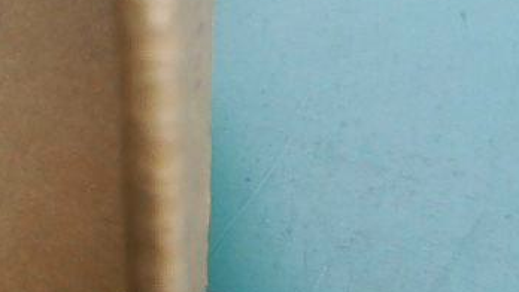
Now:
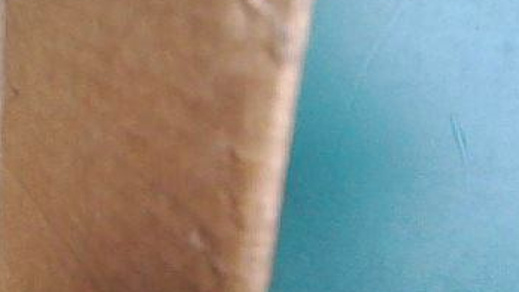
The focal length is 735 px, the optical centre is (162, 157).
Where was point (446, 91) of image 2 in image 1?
[245, 285]
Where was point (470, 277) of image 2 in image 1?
out of view
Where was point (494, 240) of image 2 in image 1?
out of view
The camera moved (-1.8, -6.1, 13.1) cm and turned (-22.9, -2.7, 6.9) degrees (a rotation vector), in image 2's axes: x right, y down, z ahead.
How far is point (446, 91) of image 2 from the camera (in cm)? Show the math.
Match in image 1: (245, 285)
Lens distortion: small
Without the rotation = (245, 285) rotated by (22.9, 2.7, -6.9) degrees = (279, -26)
Shift in x = 279 - 446 = -167 px
Pixels from centre = 279 - 162 = 117 px
Depth = (focal length × move right - pixels from centre × move ahead) / shift = (735 × (-1.8) - 117 × 13.1) / (-167) = (-1323 - 1532.7) / (-167) = -2855.7 / (-167) = 17.1 cm
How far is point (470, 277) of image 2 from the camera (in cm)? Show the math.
Match in image 1: out of view, so can't triangulate
Estimated depth ≈ 18.4 cm
